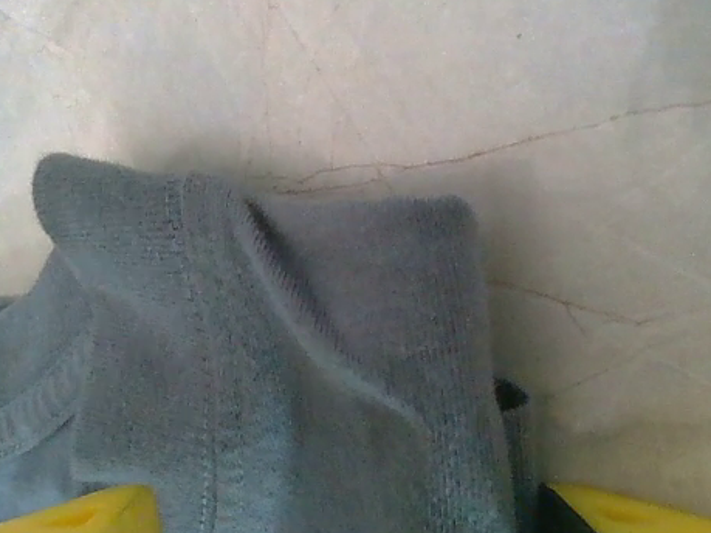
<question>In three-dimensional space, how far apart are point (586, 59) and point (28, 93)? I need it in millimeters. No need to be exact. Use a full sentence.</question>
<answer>Taking depth into account, point (586, 59) and point (28, 93) are 110 mm apart.</answer>
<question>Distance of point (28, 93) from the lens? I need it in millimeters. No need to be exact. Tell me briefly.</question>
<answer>In camera coordinates, point (28, 93) has a depth of 125 mm.</answer>
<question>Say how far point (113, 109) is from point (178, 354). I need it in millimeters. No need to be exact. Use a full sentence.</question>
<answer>Measured point to point, point (113, 109) and point (178, 354) are 53 mm apart.</answer>
